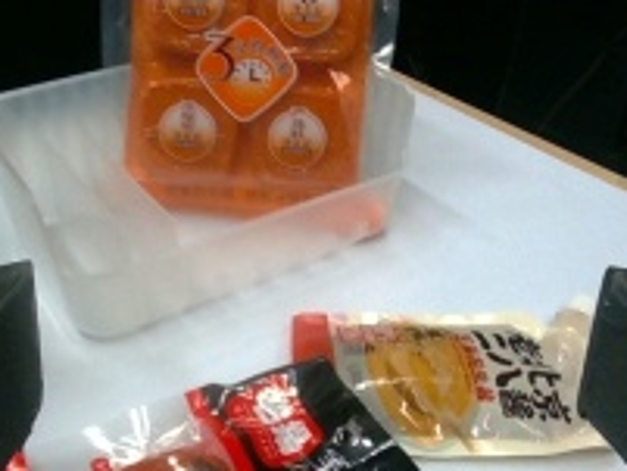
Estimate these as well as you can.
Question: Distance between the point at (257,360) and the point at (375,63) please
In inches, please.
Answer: 8.0 in

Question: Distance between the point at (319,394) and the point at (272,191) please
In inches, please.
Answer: 6.6 in

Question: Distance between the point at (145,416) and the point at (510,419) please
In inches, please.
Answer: 6.5 in

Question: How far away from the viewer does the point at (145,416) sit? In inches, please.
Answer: 11.7 in

